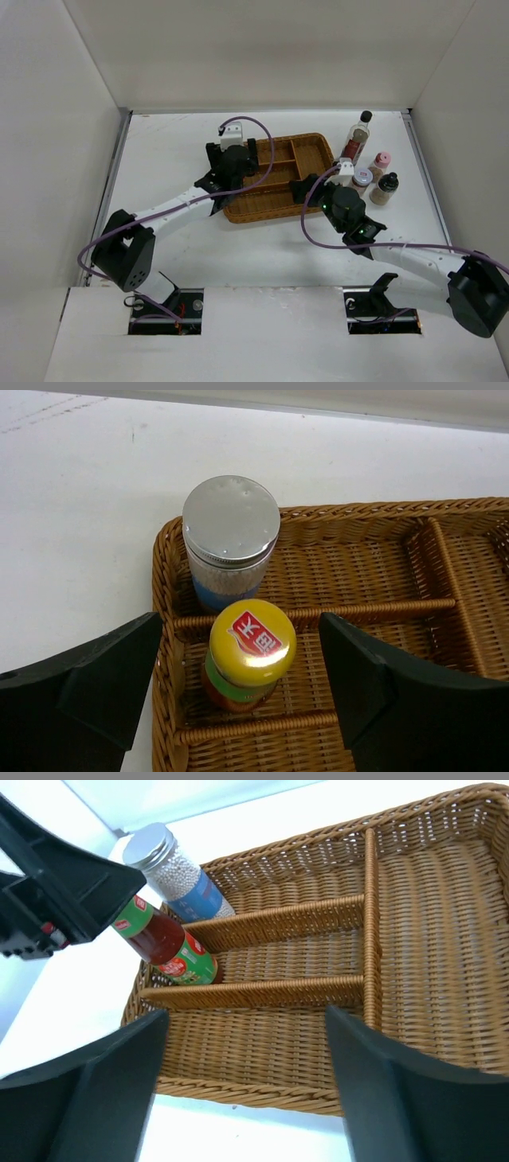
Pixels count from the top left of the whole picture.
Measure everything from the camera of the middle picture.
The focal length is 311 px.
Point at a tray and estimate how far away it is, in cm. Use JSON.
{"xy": [362, 515], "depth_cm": 30.4}
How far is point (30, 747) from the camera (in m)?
0.065
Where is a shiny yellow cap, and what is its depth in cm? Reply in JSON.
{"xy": [253, 643], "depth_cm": 11.6}
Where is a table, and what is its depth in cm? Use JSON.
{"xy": [72, 525], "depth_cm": 34.6}
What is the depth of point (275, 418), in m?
0.420
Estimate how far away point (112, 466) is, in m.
0.377
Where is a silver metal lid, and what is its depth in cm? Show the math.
Location: (231, 519)
Edge pixels: (183, 521), (279, 521)
Size in the image = 279 − 183 = 96 px
Actual size ≈ 5.6 cm
Distance = focal length × actual size ÷ size in the image = 311 × 5.6 ÷ 96 = 18.1 cm
